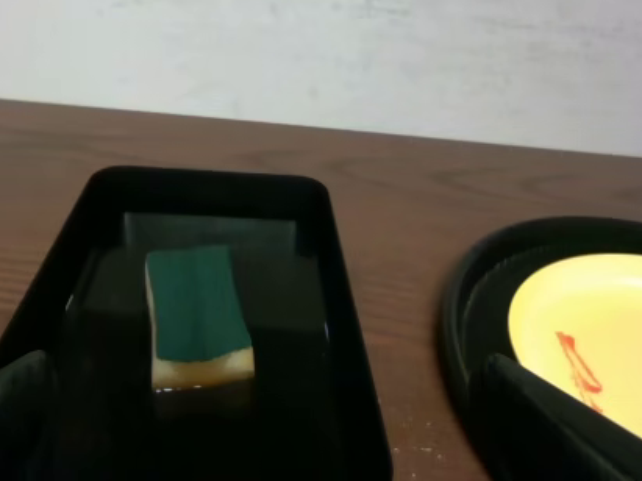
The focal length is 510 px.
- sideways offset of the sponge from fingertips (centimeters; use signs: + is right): -3.5
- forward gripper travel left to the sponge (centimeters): 14.5
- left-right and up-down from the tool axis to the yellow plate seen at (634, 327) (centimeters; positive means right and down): [24.4, 15.0]
